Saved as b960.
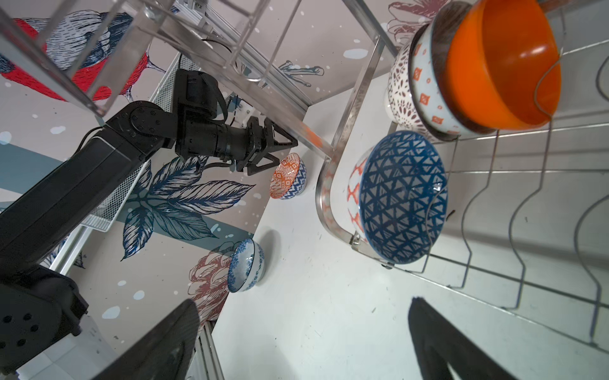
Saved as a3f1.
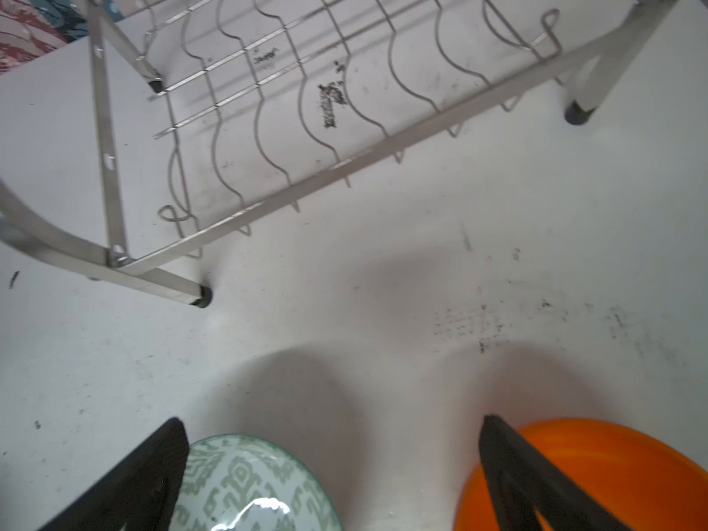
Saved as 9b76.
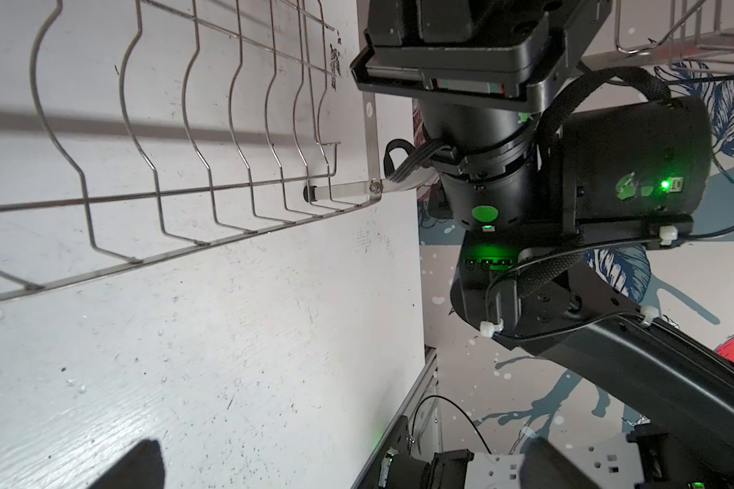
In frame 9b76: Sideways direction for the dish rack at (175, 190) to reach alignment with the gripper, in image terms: right.
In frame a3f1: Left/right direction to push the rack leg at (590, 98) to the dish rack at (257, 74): left.
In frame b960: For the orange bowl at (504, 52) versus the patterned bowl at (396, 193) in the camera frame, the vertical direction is up.
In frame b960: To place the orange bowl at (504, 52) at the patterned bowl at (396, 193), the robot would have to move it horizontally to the left in the image.
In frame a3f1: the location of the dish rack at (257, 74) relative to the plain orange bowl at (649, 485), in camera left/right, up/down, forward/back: 20.4 cm left, 25.6 cm up and 16.6 cm forward
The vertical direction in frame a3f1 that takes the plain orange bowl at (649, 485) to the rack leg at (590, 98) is up.
